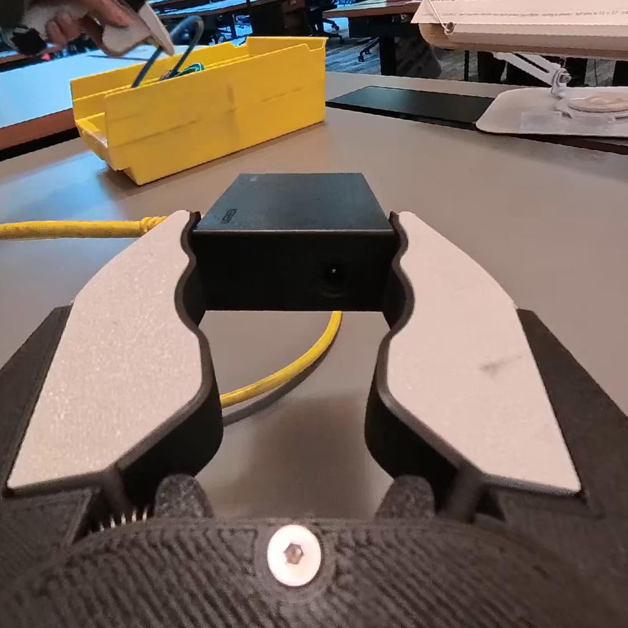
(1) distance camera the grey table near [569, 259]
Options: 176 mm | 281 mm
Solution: 281 mm
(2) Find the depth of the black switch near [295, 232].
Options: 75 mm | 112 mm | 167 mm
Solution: 112 mm
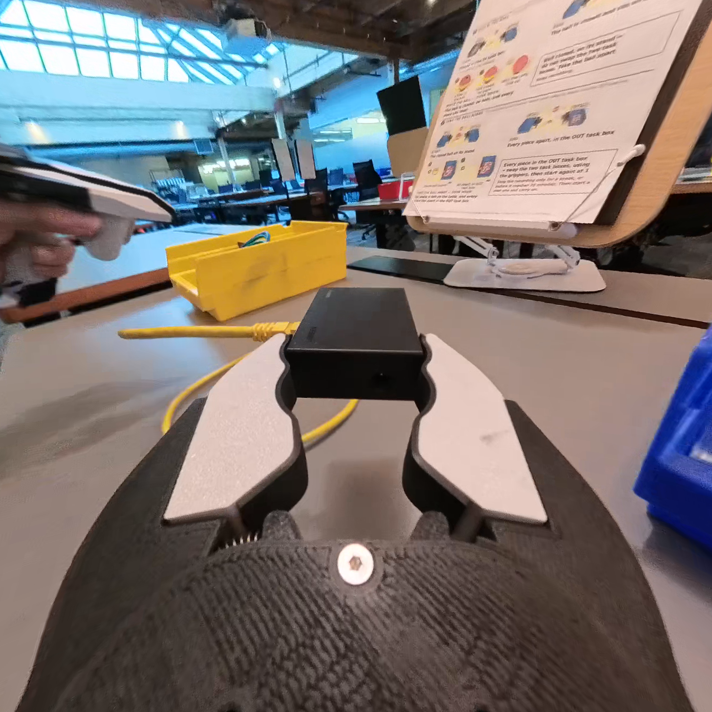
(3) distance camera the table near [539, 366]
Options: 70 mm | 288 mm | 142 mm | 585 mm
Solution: 288 mm
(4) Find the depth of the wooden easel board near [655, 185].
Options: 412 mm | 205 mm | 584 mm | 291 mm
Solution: 291 mm
